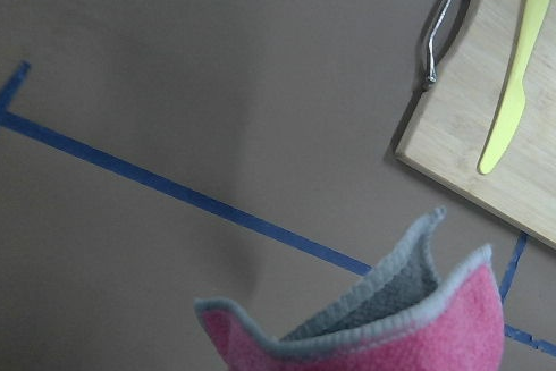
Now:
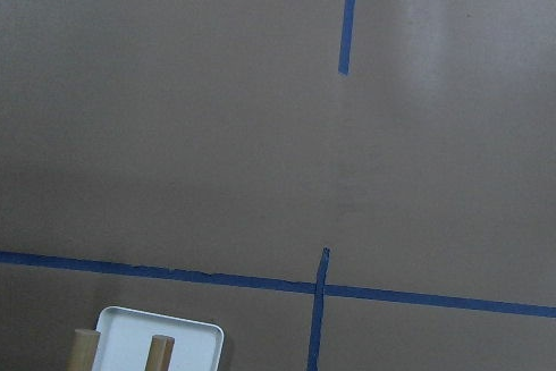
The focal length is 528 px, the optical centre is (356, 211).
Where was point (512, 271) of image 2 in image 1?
[280, 183]
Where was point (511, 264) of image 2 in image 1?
[282, 175]
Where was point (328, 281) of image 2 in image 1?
[12, 109]
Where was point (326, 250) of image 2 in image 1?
[24, 64]
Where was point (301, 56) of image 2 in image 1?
out of view
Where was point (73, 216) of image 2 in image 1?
out of view
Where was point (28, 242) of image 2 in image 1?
out of view
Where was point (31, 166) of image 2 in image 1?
out of view
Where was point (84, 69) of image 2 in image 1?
out of view
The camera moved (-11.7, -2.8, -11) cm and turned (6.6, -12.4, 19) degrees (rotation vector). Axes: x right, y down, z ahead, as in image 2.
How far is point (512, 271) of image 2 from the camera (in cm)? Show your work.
In image 1: (280, 183)
Lens distortion: small
Corrected for the turn = (280, 183) rotated by (-6.6, 12.4, -19) degrees = (398, 250)
Shift in x = 398 - 512 = -114 px
Pixels from centre = 398 - 356 = 42 px
Depth = (focal length * move right - pixels from centre * move ahead) / shift = (528 * (-11.7) - 42 * (-11)) / (-114) = (-6177.6 - (-462)) / (-114) = -5715.6 / (-114) = 50.1 cm
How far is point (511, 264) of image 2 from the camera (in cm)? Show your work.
In image 1: (282, 175)
Lens distortion: small
Corrected for the turn = (282, 175) rotated by (-6.6, 12.4, -19) degrees = (397, 242)
Shift in x = 397 - 511 = -114 px
Pixels from centre = 397 - 356 = 41 px
Depth = (focal length * move right - pixels from centre * move ahead) / shift = (528 * (-11.7) - 41 * (-11)) / (-114) = (-6177.6 - (-451)) / (-114) = -5726.6 / (-114) = 50.2 cm
